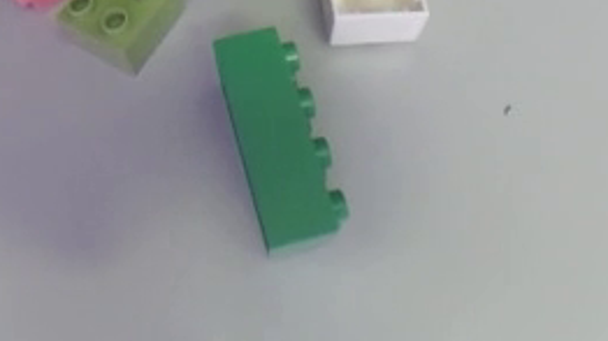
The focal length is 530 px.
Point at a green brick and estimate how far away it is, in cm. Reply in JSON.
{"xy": [268, 105], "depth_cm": 14.2}
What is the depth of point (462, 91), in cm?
17.9
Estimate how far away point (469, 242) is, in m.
0.17
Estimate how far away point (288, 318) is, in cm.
16.5
